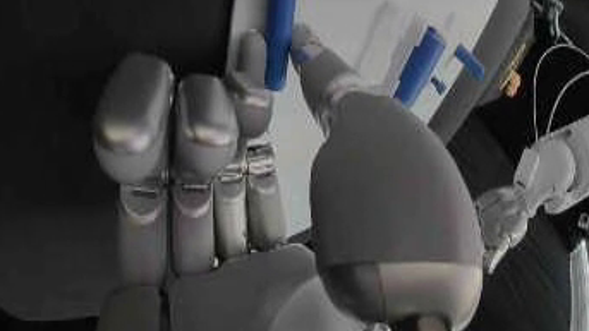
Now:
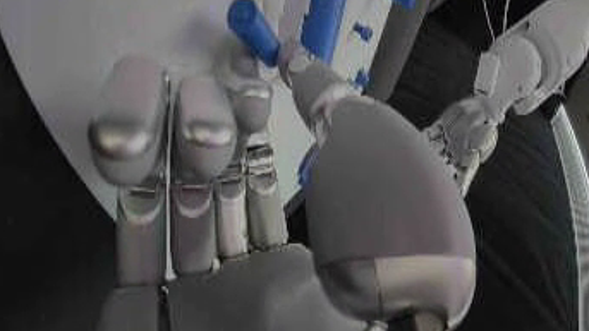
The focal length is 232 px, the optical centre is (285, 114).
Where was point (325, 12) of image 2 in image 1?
[432, 45]
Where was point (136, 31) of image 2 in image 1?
out of view
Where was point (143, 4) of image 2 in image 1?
out of view
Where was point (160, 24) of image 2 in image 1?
out of view
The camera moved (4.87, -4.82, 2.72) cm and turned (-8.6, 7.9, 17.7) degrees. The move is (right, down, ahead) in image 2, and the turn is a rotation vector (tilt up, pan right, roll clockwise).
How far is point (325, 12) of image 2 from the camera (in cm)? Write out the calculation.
Same point in image 1: (432, 45)
Lens distortion: too large to triangulate
Depth ≈ 13.7 cm
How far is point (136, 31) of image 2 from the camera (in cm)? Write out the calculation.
Same point in image 1: out of view, so can't triangulate
Depth ≈ 8.6 cm
